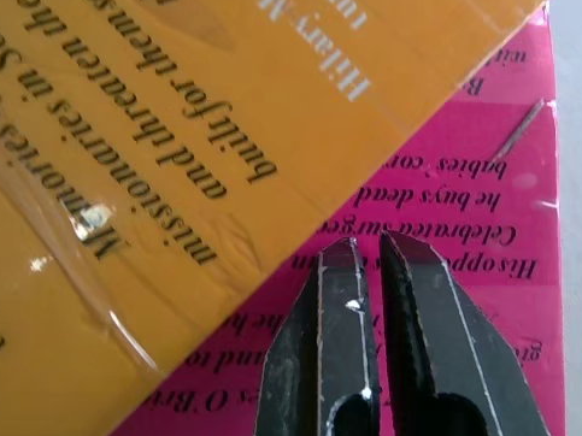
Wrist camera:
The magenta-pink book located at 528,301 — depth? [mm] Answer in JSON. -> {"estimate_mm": 106}
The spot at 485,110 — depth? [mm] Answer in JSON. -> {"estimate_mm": 110}
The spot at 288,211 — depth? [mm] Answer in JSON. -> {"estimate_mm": 75}
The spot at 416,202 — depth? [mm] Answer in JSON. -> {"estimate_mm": 107}
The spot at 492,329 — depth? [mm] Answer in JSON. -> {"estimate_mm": 67}
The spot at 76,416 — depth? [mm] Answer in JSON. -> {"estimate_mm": 71}
